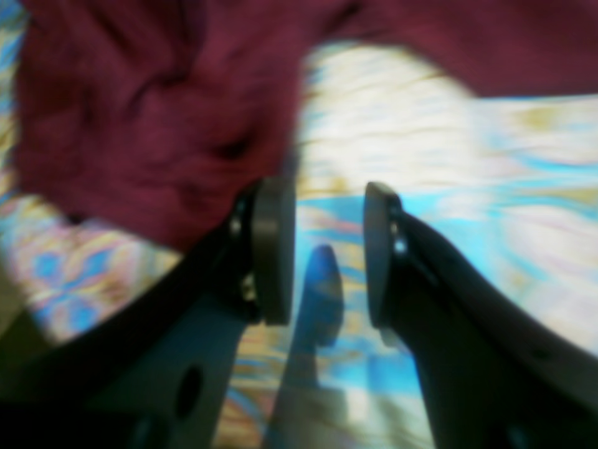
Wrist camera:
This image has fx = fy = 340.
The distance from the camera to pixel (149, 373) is 5.7 centimeters.
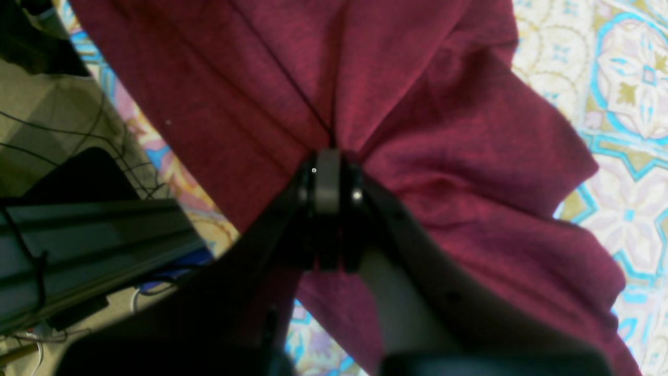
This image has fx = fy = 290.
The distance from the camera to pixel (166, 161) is 15.8 centimeters.
